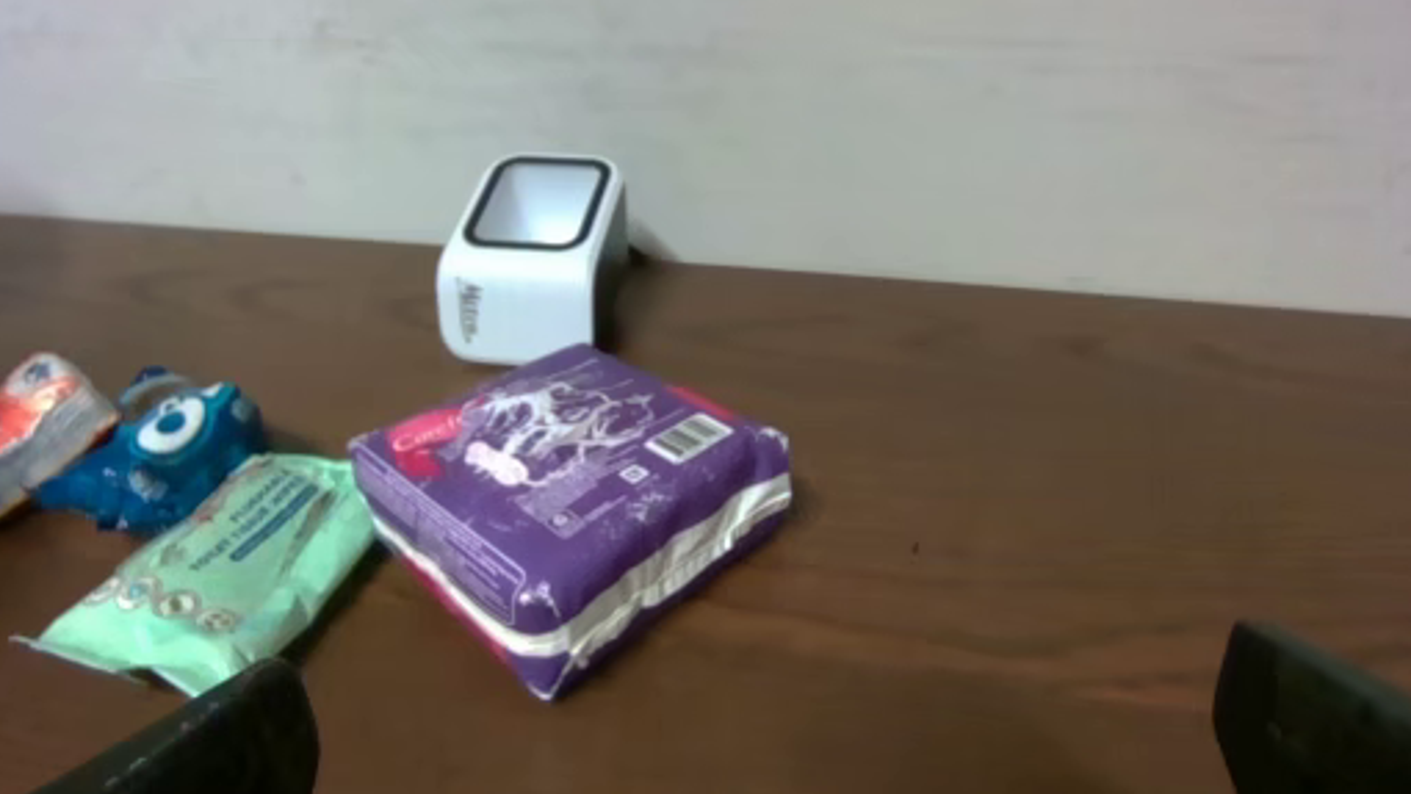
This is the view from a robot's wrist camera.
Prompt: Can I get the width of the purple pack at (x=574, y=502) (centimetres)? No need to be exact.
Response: 12 centimetres

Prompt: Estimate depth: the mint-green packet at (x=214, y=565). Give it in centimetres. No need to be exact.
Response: 32 centimetres

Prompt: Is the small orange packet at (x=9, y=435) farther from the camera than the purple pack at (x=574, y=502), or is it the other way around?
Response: the small orange packet

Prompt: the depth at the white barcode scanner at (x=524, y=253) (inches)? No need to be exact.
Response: 19 inches

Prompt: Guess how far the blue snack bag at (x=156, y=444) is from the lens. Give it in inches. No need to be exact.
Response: 14 inches

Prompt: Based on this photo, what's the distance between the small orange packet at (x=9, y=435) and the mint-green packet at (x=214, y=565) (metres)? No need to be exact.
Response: 0.14 metres

